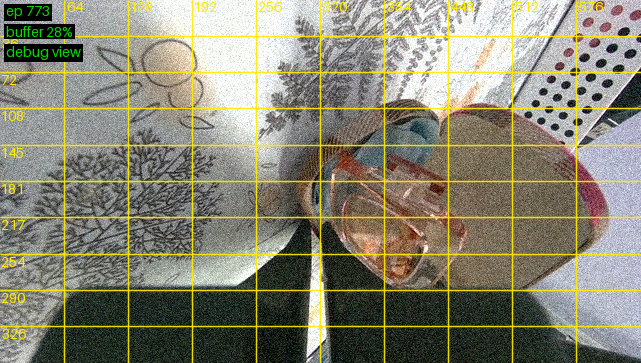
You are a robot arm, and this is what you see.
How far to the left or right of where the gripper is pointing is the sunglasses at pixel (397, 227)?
That's 3.0 centimetres to the right.
